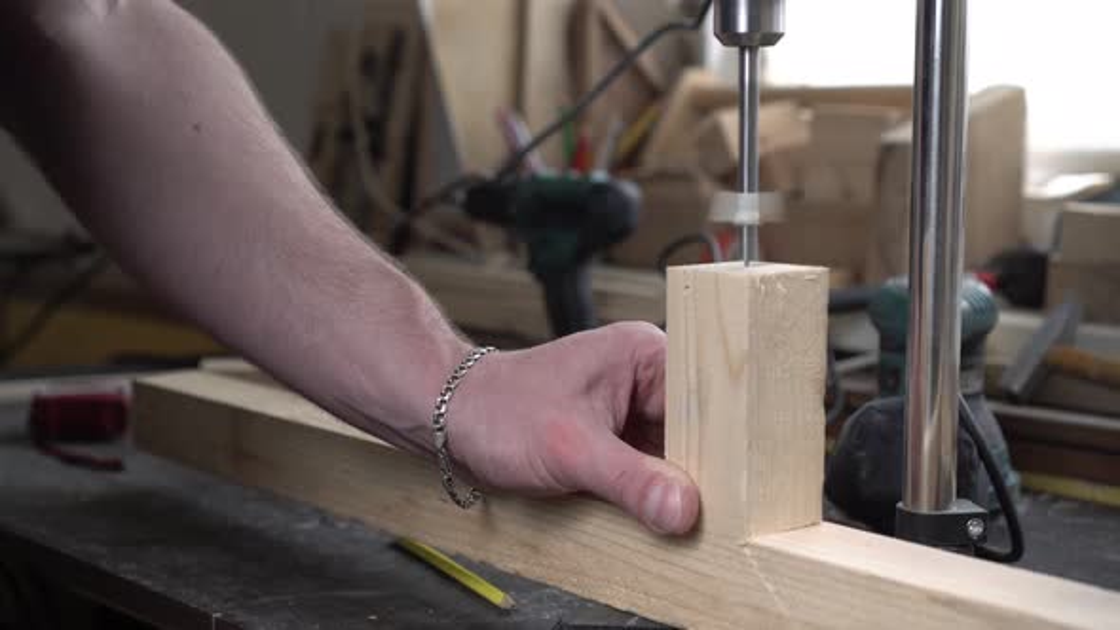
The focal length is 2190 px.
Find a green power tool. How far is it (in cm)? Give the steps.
Location: (885, 416)
Endpoints: (874, 528), (969, 279)
Size in the image = sqrt((969 - 874)^2 + (528 - 279)^2) = 267 px
Real size ≈ 12.6 cm
Distance from the camera = focal length * real size / size in the image = 2190 * 12.6 / 267 = 103.3 cm
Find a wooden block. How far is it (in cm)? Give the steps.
Location: (748, 393)
Endpoints: (741, 262), (756, 536)
Size in the image = sqrt((756 - 741)^2 + (536 - 262)^2) = 274 px
Real size ≈ 11.2 cm
Distance from the camera = focal length * real size / size in the image = 2190 * 11.2 / 274 = 89.5 cm
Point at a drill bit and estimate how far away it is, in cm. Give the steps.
Location: (748, 141)
Endpoints: (748, 46), (748, 264)
Size in the image = 264 - 46 = 218 px
Real size ≈ 9.1 cm
Distance from the camera = focal length * real size / size in the image = 2190 * 9.1 / 218 = 91.4 cm
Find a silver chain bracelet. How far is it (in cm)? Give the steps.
Location: (443, 429)
Endpoints: (452, 500), (473, 350)
Size in the image = sqrt((473 - 452)^2 + (500 - 350)^2) = 151 px
Real size ≈ 6.7 cm
Distance from the camera = focal length * real size / size in the image = 2190 * 6.7 / 151 = 97.2 cm
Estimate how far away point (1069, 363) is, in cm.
125.9
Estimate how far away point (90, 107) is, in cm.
104.5
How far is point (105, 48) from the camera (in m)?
1.052
